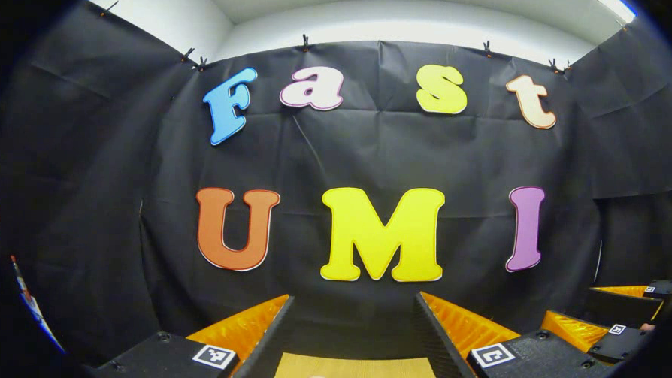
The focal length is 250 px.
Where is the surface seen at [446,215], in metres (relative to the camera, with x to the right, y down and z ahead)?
(0.300, 0.081, 0.593)

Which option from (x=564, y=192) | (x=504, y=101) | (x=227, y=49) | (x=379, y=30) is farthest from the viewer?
(x=227, y=49)

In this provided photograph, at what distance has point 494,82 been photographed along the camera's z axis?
65.9cm

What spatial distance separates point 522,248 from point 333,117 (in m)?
0.737

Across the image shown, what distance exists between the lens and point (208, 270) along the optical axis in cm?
63.9

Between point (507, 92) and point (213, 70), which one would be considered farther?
point (213, 70)

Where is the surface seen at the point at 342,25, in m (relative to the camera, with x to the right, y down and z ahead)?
(0.005, -1.057, 1.061)

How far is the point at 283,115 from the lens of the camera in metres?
0.716

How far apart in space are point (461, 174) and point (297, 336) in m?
0.725

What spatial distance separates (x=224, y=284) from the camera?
626 mm

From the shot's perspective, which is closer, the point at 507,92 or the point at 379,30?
the point at 507,92

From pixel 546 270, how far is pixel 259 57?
4.537 feet

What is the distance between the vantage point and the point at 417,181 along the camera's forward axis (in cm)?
62.3

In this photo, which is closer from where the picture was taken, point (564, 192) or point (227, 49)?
point (564, 192)

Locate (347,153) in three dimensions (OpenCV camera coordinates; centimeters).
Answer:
(3.2, -11.3, 66.3)

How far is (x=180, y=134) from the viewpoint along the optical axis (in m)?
0.749

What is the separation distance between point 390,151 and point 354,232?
274 mm

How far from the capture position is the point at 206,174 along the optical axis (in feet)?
2.312

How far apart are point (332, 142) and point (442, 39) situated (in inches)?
35.32

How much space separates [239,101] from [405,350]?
1067 millimetres

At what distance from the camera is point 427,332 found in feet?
0.328

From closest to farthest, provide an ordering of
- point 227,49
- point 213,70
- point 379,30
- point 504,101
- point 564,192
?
point 564,192, point 504,101, point 213,70, point 379,30, point 227,49

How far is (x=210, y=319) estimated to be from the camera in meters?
0.608
